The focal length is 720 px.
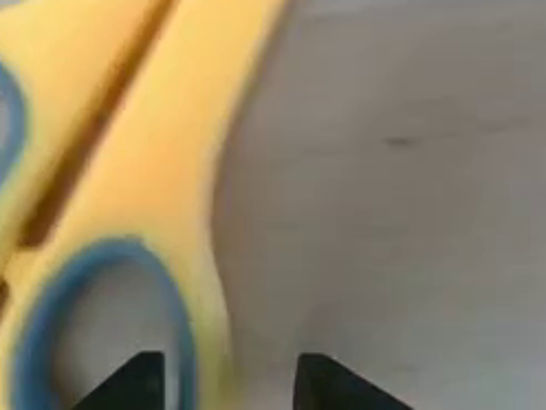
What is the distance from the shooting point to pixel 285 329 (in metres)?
0.107

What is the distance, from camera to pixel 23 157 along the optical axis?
9.5 cm

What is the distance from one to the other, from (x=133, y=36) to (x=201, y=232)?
2.8 cm

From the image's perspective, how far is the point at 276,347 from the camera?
0.354 ft

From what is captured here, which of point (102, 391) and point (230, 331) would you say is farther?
point (230, 331)

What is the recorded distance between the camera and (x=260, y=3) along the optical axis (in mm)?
93

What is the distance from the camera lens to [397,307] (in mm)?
104

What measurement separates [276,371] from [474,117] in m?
0.046

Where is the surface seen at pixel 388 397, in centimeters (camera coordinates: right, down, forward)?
(1.4, 2.4, 9.0)

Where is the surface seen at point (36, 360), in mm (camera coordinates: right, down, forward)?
(-36, 24, 104)

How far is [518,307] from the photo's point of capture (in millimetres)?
102

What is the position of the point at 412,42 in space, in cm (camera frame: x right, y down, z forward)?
(1.7, -2.0, 9.6)

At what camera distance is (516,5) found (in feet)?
0.308

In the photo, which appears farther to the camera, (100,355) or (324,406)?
(100,355)

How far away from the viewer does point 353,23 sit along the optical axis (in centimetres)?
9.6

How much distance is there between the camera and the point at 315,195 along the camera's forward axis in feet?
0.334

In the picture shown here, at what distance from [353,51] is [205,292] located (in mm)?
38
